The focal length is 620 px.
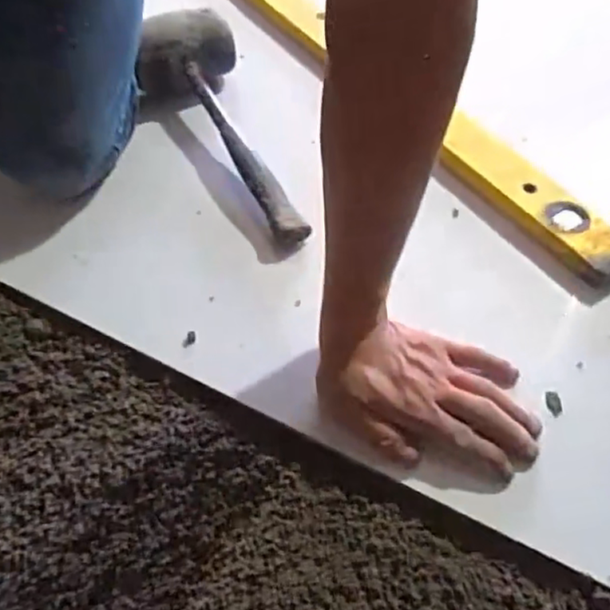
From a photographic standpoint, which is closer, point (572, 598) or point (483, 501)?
point (572, 598)

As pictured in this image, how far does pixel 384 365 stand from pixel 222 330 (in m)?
0.151

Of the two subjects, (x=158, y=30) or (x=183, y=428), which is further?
(x=158, y=30)

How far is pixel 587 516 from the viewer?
1.431 ft

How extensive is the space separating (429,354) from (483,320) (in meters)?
0.127

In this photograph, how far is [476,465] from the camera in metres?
0.436

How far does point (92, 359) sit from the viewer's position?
514mm

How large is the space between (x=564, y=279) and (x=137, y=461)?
38.8 cm

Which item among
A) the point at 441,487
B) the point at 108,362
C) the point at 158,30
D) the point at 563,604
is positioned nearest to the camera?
the point at 563,604

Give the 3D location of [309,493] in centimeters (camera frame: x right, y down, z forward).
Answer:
(0.3, 13.4, 44.6)

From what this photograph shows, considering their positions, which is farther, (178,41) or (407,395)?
(178,41)

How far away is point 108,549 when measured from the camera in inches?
16.73

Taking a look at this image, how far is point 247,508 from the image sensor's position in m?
0.440

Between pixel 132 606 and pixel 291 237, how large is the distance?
1.042 feet

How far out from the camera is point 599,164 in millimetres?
633

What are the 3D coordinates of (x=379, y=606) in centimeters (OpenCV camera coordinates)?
(4.8, 19.3, 40.0)

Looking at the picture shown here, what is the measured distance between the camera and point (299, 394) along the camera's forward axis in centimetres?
70.4

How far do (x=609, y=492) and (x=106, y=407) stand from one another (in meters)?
0.378

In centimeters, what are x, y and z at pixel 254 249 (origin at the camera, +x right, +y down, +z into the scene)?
(-4.7, -5.1, 57.7)

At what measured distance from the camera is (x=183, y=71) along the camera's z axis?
0.666 m

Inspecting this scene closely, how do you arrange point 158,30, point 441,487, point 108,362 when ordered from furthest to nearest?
1. point 158,30
2. point 108,362
3. point 441,487

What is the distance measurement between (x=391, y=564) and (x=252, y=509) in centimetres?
10.1

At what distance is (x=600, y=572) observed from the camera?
408 mm
